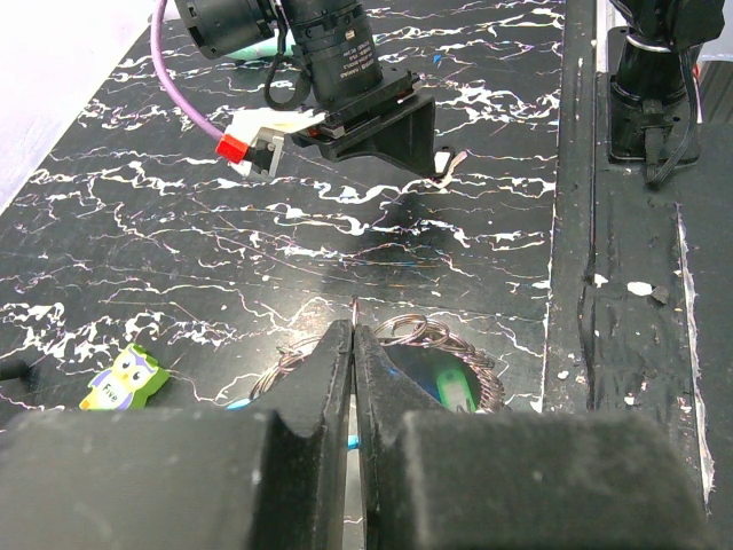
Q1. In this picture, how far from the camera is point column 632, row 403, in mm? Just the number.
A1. 308

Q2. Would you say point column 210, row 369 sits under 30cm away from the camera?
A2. no

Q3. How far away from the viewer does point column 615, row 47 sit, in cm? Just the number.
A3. 48.4

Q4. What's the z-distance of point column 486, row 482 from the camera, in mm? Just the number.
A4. 31

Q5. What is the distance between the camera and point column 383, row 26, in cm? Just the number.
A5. 62.0

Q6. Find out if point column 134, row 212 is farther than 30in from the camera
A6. no

